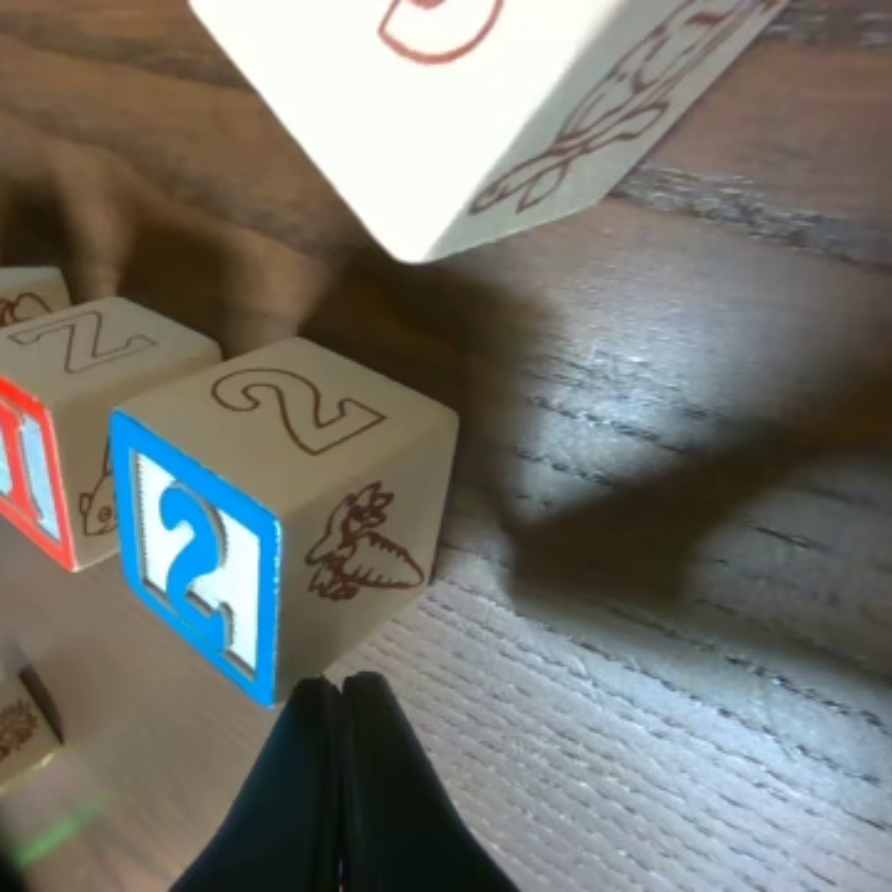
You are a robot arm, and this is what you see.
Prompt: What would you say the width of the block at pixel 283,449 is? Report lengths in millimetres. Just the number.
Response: 43

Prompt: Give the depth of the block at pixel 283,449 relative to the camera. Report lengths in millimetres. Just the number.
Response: 86

